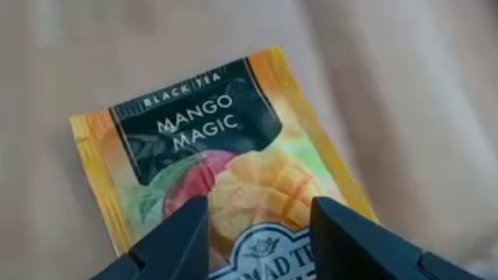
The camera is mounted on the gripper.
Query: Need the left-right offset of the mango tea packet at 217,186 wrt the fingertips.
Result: 0.013 meters left to line up with the mango tea packet at 217,186.
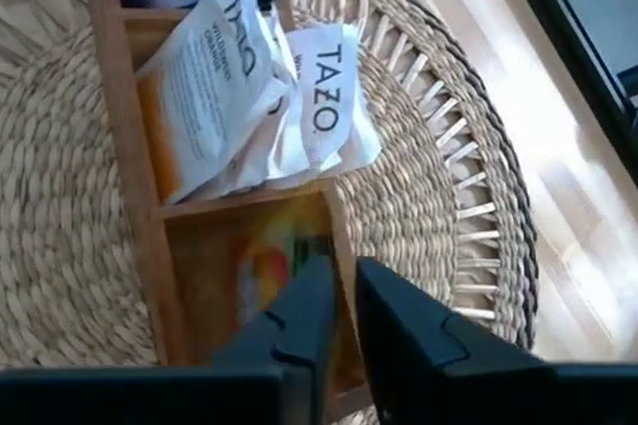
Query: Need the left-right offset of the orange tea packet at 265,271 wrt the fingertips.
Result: 0.027 meters left to line up with the orange tea packet at 265,271.
